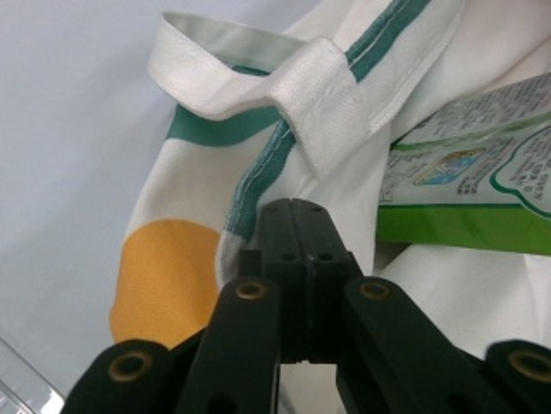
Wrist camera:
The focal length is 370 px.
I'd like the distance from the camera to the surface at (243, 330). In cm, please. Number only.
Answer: 6.1
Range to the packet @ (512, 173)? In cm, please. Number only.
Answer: 13.3
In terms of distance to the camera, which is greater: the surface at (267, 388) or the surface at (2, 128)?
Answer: surface at (2, 128)
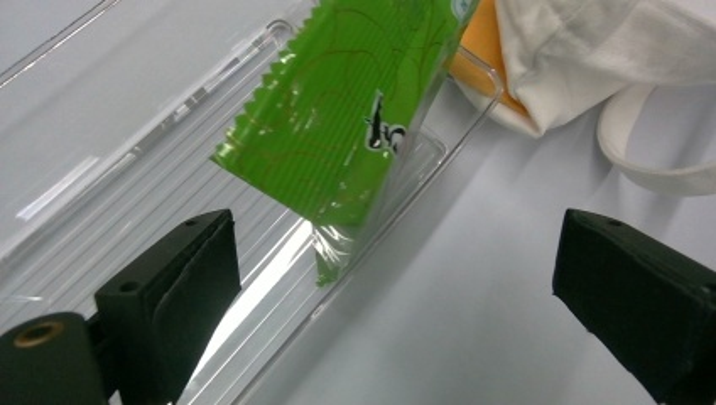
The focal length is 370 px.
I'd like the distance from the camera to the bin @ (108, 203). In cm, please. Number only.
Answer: 20.7
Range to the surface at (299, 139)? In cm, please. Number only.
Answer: 7.1
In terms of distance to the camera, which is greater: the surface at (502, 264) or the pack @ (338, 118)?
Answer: surface at (502, 264)
